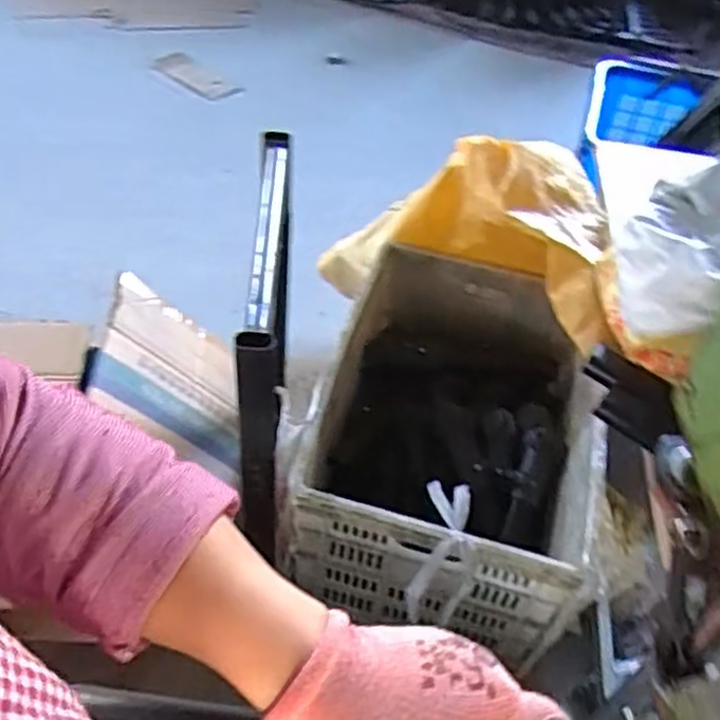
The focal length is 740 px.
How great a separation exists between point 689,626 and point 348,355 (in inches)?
40.65

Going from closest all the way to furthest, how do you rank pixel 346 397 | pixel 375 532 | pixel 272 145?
pixel 272 145
pixel 375 532
pixel 346 397

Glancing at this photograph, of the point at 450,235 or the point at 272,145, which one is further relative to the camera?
the point at 450,235

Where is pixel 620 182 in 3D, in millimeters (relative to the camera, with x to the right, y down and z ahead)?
(470, -321, 1327)

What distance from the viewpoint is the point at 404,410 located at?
5.037ft

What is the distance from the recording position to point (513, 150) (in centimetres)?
132.0

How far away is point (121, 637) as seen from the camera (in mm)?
325

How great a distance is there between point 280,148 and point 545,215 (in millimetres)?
526

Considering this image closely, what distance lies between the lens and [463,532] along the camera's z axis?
1.12 metres

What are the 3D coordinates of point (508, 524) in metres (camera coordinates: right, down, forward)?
(0.276, 0.306, 1.392)

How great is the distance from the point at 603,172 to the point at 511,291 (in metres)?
0.31

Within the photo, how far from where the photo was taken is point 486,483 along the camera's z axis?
4.700 feet

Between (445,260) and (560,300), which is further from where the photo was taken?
(445,260)

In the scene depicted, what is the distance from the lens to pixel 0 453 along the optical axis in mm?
317

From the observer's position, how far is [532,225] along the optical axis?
132.6cm

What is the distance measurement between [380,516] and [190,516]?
817 millimetres

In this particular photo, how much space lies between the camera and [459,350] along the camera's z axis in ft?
5.46

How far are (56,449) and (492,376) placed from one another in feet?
4.62

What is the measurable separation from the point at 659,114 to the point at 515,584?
1.52 metres

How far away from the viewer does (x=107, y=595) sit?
1.039 ft

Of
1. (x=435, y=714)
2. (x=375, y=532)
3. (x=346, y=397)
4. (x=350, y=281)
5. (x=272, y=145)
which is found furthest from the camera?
(x=350, y=281)

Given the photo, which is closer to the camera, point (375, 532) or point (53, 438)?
point (53, 438)

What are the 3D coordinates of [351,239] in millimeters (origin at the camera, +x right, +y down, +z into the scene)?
(-20, -291, 1770)
